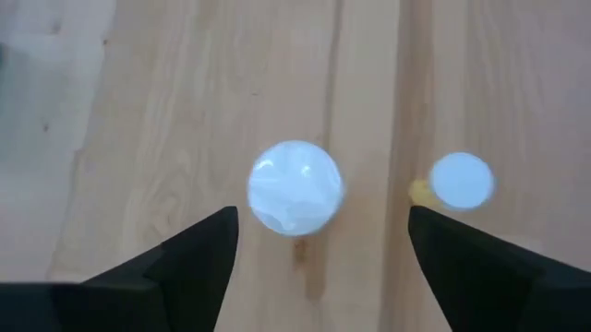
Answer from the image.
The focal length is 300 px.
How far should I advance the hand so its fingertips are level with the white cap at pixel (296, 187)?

34 millimetres

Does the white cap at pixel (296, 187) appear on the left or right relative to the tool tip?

Left

